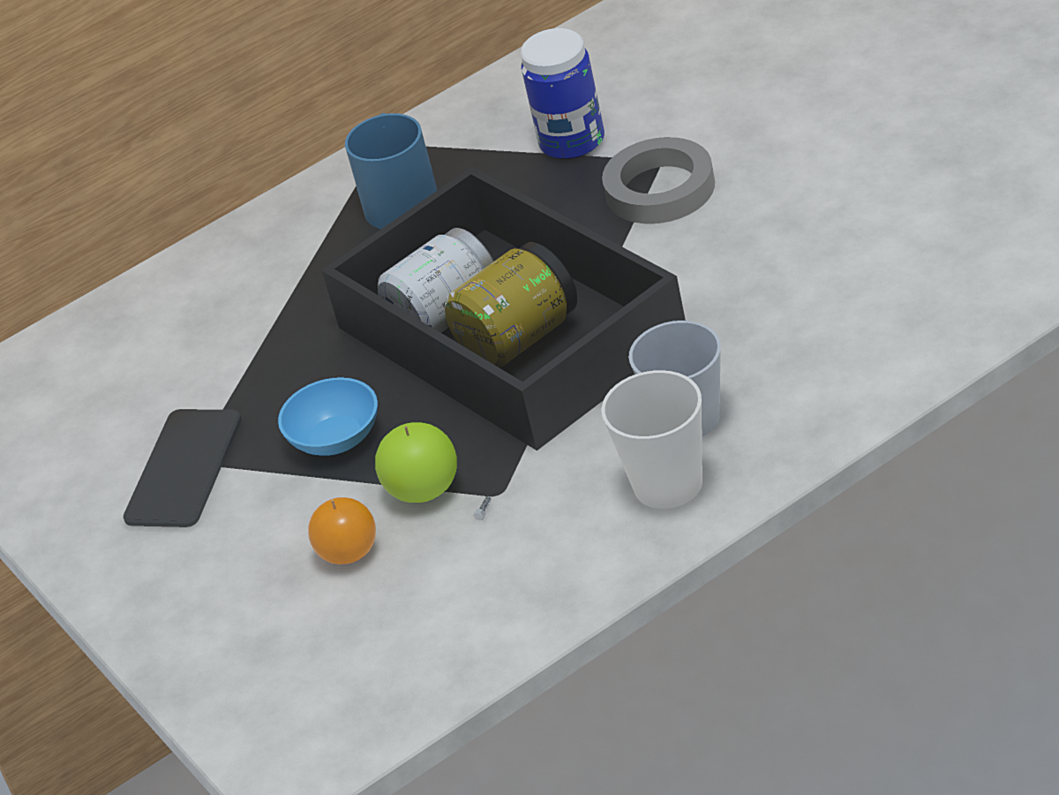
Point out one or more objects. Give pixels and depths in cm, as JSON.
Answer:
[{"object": "bolt", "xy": [482, 509], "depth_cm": 248.4}, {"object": "bowl", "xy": [328, 416], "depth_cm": 262.3}]

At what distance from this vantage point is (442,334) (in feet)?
8.438

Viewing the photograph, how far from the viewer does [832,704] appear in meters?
3.364

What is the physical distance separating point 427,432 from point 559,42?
0.530 meters

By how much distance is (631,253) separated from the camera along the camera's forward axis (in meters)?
2.611

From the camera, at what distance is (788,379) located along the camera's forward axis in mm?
2549

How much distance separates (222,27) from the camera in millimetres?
3034

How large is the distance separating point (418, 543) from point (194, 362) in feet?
1.269

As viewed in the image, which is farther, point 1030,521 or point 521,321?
point 1030,521

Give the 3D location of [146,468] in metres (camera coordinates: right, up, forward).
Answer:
(-0.367, -0.068, 2.610)

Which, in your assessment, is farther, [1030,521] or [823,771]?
[1030,521]

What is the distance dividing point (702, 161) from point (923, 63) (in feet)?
0.928

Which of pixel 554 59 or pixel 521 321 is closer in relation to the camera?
pixel 521 321

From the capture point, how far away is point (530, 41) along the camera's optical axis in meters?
2.825

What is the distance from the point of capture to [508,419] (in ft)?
8.351

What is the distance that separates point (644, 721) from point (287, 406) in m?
0.965

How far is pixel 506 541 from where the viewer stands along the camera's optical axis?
2.456 meters

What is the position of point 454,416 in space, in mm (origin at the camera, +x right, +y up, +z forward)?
(-71, -18, 2596)
